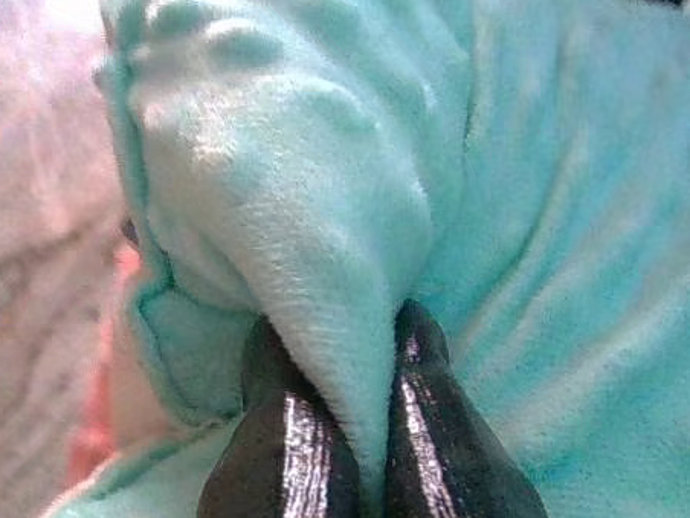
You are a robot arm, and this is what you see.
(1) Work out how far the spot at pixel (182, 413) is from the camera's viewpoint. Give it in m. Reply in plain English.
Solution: Relative to the camera, the spot at pixel (182, 413) sits at a depth of 0.109 m.
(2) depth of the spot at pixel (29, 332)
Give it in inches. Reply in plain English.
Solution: The spot at pixel (29, 332) has a depth from the camera of 21.0 in.
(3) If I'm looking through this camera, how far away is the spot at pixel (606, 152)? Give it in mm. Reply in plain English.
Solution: Relative to the camera, the spot at pixel (606, 152) sits at a depth of 138 mm.
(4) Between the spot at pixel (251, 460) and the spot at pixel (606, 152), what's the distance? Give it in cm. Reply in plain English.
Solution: A straight line from the spot at pixel (251, 460) to the spot at pixel (606, 152) would be 10.9 cm long.
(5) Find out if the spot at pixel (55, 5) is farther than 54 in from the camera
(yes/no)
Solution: no
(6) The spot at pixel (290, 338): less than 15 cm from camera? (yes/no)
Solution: yes
